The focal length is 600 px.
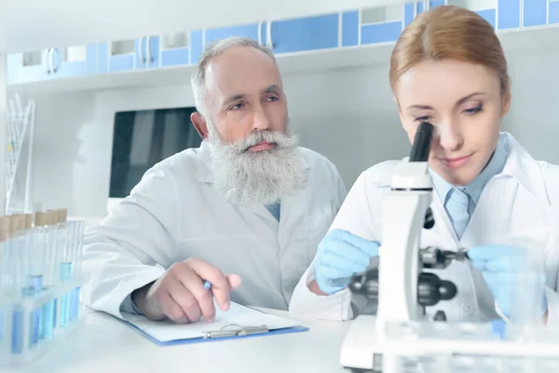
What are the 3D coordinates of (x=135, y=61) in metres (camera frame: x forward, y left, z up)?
(2.75, 0.66, 0.58)

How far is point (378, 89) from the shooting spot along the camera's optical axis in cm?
248

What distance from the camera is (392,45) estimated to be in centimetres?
209

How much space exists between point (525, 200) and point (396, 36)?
1.25 meters

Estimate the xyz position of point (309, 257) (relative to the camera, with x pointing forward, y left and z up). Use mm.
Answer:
(1363, -69, -163)

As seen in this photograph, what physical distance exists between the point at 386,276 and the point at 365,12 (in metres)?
1.85

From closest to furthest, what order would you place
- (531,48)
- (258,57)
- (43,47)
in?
(43,47), (258,57), (531,48)

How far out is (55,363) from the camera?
650 mm

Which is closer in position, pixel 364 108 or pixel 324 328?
pixel 324 328

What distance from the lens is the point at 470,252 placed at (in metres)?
0.69

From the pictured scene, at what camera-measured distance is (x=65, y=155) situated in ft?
11.3

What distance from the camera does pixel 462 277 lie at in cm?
96

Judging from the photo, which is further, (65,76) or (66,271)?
(65,76)

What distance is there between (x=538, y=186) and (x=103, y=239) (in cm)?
81

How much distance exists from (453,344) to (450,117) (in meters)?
0.46

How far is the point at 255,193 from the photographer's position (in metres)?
1.39

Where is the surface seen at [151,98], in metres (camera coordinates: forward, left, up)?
(3.13, 0.67, 0.46)

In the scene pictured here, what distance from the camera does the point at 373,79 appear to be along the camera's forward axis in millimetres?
2498

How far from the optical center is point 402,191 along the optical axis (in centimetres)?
56

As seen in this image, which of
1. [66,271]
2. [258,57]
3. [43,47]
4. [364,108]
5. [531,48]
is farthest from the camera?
[364,108]

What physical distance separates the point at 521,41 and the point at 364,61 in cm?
63

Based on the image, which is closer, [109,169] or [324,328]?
[324,328]

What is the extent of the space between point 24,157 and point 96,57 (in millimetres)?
1007
